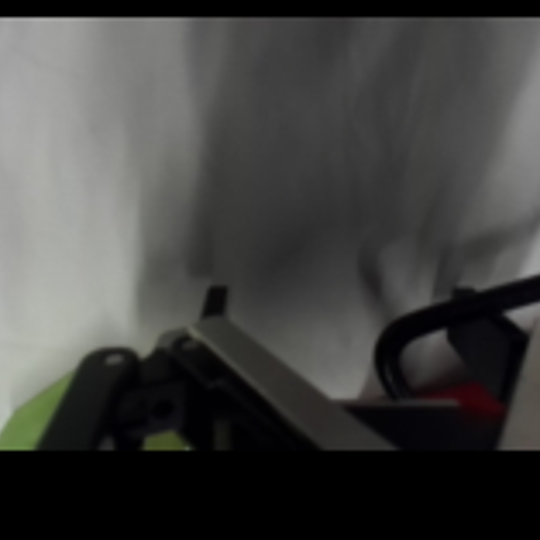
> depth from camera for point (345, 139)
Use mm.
~146 mm
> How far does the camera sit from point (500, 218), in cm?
~16.6 cm
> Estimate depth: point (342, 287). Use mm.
~172 mm
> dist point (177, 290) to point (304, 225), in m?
~0.056 m
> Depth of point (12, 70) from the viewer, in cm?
~12.5 cm
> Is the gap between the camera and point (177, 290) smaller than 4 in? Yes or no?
no
